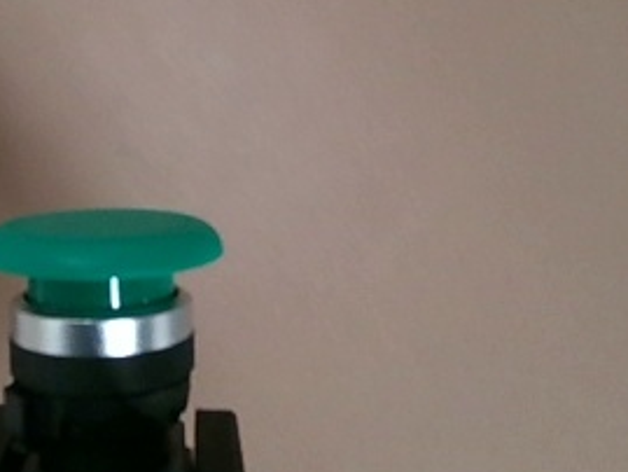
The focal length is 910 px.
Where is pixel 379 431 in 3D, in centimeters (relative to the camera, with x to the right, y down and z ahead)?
(2.4, 7.6, 37.3)

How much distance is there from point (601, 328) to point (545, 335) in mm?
24

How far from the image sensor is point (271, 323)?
1.152ft

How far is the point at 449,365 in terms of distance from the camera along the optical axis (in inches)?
14.78

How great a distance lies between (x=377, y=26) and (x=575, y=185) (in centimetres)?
10.4

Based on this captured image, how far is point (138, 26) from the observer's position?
314 mm

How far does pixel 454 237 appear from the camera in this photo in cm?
36.5

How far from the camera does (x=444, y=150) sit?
0.36 meters

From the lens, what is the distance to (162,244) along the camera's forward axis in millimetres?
134

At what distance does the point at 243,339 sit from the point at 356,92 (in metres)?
0.10

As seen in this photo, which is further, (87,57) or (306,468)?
(306,468)

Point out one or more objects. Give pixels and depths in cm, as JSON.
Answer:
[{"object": "green-capped button", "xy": [106, 248], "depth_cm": 12.9}]

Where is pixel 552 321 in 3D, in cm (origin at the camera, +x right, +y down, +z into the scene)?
(9.3, 3.3, 38.4)

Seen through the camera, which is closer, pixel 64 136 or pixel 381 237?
pixel 64 136

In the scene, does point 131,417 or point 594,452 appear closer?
point 131,417

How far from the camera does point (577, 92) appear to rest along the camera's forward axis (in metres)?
0.37

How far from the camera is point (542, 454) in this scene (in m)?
0.40

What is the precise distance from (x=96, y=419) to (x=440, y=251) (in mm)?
247
